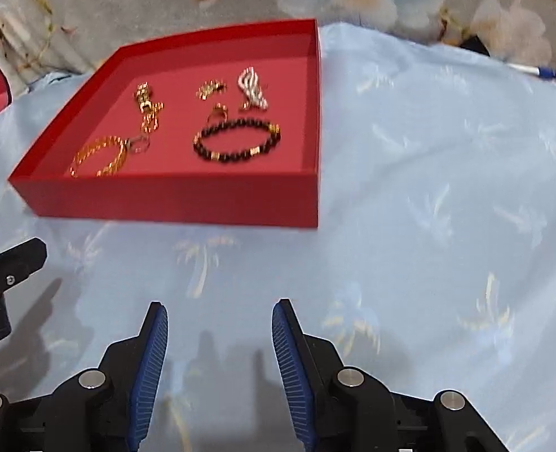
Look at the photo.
point 102,223 depth ... 241 mm
point 457,342 / point 64,423 distance ... 176 mm
point 64,423 camera distance ... 54 mm
point 69,196 camera depth ... 224 mm
